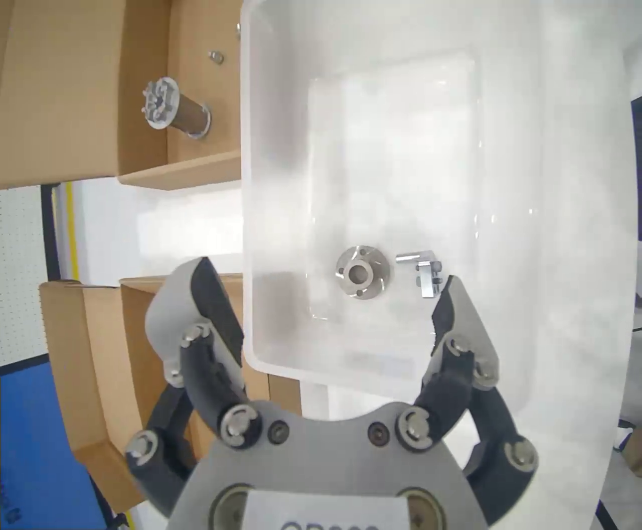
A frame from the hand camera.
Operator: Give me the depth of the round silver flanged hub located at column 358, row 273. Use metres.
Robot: Maybe 0.233m.
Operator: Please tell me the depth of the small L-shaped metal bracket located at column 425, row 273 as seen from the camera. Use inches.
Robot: The depth is 8.2in.
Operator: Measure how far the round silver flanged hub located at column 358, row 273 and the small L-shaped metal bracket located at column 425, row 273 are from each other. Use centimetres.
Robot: roughly 5.9cm
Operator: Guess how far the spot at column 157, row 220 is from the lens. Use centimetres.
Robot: I'd say 33.5cm.
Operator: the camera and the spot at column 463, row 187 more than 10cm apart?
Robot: Yes
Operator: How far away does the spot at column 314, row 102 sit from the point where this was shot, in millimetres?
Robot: Roughly 248mm.
